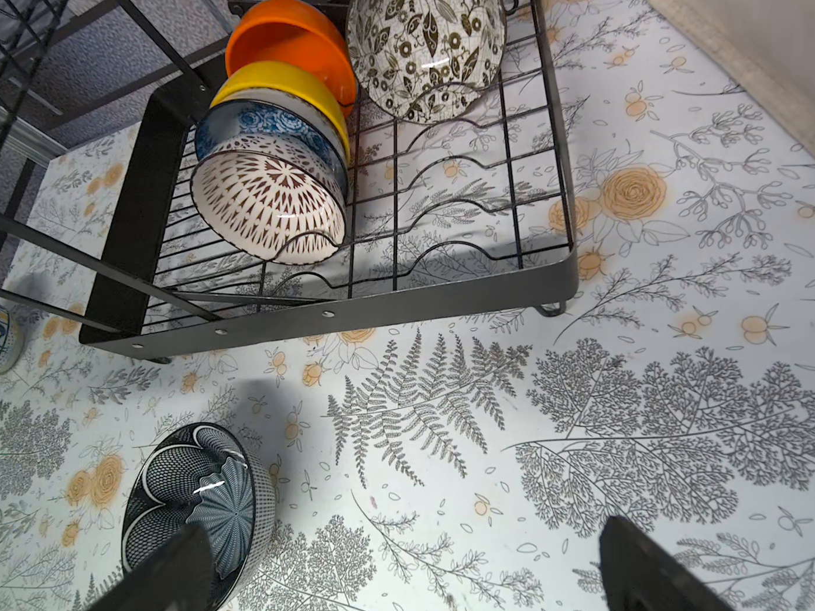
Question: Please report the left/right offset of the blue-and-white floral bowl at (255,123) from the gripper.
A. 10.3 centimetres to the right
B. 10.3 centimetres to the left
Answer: B

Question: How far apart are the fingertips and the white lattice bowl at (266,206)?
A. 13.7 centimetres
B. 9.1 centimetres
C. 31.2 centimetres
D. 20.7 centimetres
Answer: C

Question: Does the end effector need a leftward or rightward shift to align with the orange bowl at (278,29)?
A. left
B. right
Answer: A

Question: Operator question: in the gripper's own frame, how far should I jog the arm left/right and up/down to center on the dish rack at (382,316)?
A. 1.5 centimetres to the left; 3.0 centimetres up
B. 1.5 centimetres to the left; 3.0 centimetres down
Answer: B

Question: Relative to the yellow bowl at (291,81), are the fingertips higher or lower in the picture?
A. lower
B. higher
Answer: A

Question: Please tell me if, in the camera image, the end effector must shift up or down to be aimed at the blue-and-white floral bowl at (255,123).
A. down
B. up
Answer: B

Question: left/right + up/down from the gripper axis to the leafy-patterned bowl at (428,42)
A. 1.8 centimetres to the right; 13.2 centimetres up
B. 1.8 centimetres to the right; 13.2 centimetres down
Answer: A

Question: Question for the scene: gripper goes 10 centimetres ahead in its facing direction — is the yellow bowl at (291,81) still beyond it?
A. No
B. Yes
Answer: B

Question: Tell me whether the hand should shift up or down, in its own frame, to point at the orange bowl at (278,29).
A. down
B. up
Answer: B

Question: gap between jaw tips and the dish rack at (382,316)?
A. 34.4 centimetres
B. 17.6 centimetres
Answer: B

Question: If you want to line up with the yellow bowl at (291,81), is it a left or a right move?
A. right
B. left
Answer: B

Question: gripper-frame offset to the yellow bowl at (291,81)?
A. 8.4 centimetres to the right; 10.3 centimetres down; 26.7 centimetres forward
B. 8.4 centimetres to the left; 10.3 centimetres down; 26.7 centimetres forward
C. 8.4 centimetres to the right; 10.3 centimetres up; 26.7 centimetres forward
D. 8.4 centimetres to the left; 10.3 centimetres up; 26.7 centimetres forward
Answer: D

